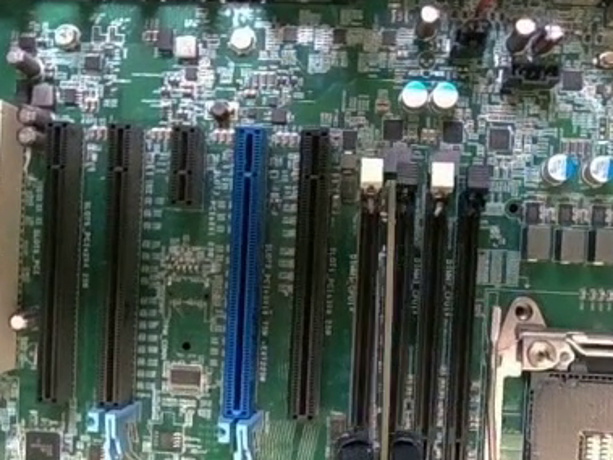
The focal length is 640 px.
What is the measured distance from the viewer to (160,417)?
206 millimetres

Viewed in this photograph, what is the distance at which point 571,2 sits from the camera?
200mm

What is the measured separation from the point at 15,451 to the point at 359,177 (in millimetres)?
146

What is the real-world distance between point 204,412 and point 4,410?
0.224 ft

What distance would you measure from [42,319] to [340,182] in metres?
0.104

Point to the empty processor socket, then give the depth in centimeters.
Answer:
(610, 441), 19.0 centimeters

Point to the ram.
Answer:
[387,302]

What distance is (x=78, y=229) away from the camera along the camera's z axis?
0.680 feet

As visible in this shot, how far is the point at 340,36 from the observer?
208 millimetres

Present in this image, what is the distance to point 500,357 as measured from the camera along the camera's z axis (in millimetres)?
195

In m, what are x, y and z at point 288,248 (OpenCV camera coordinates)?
(-0.006, 0.006, 0.205)

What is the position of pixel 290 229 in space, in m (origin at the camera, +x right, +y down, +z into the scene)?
(-0.005, 0.000, 0.206)

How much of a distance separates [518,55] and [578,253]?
6.4 cm

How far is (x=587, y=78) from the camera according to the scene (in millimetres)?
200

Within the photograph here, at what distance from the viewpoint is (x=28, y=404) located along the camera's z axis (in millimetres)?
210

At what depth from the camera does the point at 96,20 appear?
215 mm
